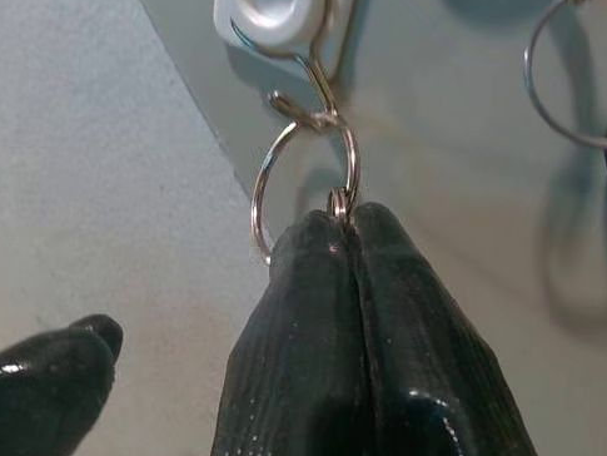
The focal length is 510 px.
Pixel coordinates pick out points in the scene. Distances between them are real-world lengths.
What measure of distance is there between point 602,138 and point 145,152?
137 millimetres

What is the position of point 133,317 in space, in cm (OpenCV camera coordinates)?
(-7.5, 3.9, 22.7)

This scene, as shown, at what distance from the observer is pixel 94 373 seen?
110 millimetres

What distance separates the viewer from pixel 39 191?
0.778 ft

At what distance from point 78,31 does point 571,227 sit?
16.1 centimetres

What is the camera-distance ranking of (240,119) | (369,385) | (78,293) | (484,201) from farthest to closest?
(78,293) > (240,119) > (484,201) > (369,385)

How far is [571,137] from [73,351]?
104 millimetres

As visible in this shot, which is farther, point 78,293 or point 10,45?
point 78,293

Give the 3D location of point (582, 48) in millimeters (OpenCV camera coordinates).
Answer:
(44, -28, 78)

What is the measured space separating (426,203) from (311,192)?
0.105 ft

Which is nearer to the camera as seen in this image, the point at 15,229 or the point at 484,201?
the point at 484,201

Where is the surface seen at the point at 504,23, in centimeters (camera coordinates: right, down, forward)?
(3.4, -3.5, 8.4)

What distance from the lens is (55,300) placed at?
0.278 meters

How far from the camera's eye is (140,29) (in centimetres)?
15.0

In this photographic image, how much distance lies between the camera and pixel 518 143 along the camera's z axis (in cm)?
9.2

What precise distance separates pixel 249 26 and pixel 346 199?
0.046 metres

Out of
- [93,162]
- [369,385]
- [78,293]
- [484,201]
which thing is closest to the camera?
[369,385]

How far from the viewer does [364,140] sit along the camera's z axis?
4.35 inches

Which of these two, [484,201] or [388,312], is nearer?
[388,312]

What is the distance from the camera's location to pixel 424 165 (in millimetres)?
105

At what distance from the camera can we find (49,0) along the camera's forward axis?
174 mm

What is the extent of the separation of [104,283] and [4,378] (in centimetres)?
13.6

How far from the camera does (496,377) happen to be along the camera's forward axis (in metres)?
0.061
